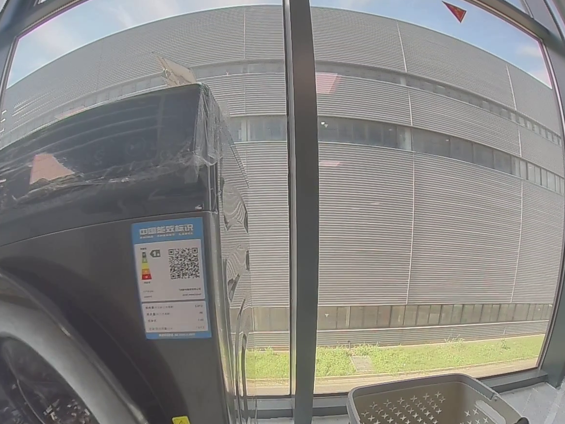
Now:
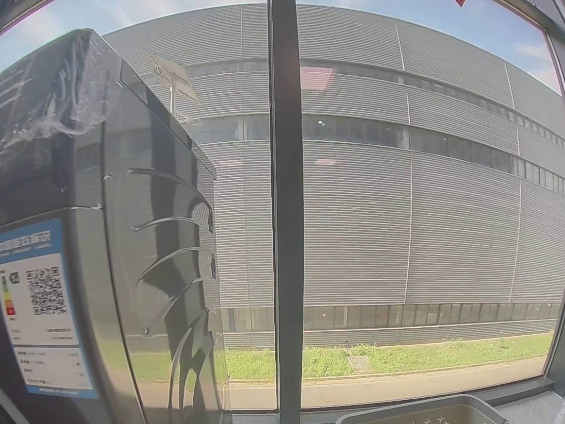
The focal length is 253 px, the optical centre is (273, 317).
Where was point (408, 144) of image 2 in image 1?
[411, 145]
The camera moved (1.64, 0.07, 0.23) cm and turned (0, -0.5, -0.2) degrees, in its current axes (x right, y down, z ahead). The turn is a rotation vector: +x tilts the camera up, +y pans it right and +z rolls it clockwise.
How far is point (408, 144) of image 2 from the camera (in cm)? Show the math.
In image 1: (411, 145)
Lens distortion: too large to triangulate
Estimated depth ~ 51.8 cm
